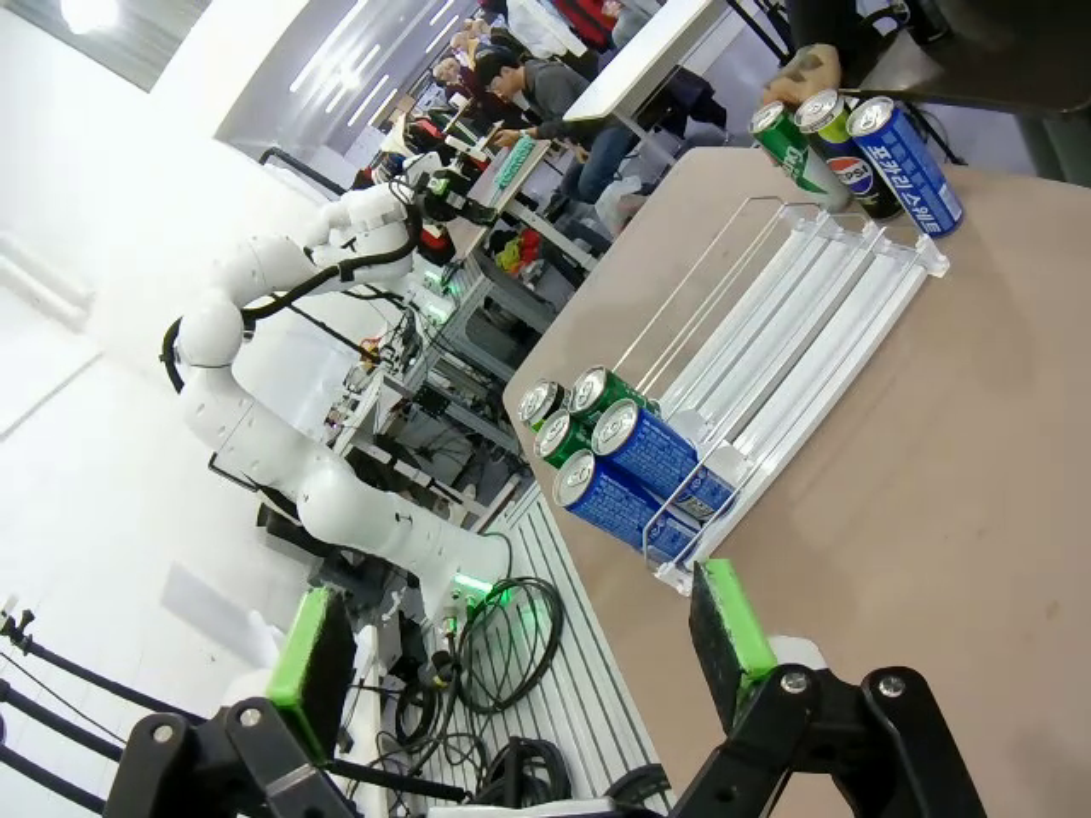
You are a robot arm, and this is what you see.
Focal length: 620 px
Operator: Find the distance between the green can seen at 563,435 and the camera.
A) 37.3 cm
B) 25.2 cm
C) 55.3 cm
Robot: C
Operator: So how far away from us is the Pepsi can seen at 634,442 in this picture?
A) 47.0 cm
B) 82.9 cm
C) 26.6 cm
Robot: A
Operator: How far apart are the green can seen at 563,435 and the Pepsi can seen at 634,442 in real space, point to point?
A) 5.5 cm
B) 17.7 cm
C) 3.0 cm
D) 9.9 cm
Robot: D
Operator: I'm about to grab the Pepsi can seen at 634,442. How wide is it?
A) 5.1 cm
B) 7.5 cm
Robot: A
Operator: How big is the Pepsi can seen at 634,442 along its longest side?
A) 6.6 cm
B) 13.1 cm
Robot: B
